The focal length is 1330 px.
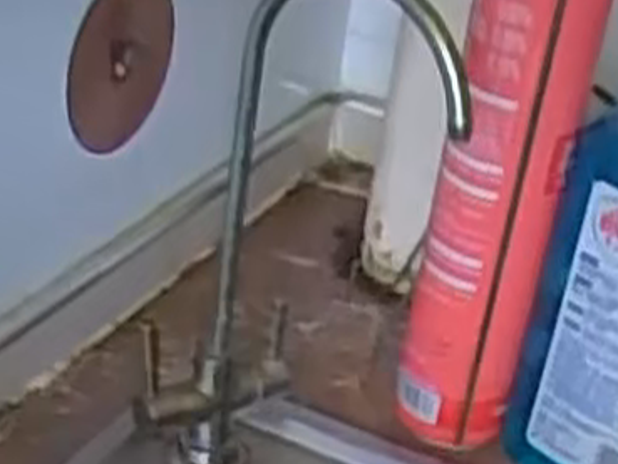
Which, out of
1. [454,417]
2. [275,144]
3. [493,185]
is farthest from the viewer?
[275,144]

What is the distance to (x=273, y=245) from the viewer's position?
92.3 centimetres

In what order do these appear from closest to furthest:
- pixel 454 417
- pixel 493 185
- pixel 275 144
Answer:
pixel 493 185 < pixel 454 417 < pixel 275 144

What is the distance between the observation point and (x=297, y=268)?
0.904 meters

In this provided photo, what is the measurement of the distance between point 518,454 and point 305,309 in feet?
0.551

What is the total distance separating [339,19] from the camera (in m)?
0.960

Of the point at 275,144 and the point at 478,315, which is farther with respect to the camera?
the point at 275,144

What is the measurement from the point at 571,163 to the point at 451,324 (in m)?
0.108

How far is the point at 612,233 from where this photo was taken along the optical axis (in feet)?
2.096

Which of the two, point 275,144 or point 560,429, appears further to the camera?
point 275,144

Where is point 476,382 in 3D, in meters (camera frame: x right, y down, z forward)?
(0.091, 0.082, 0.724)

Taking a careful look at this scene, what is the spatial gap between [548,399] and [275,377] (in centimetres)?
14.4

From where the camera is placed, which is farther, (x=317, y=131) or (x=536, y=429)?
(x=317, y=131)

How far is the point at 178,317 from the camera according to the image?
0.820 metres

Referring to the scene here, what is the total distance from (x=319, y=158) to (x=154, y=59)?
27.7 centimetres

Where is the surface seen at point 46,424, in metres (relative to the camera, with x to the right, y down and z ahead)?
(-0.144, 0.106, 0.718)

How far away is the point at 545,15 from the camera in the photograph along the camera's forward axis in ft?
2.028

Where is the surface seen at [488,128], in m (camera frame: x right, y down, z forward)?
(0.086, -0.049, 0.647)

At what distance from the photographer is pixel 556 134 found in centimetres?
65.2

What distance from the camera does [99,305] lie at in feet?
2.563

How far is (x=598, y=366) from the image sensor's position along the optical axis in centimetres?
66.6

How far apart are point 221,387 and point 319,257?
0.242 metres

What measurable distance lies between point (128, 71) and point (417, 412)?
25.0 cm
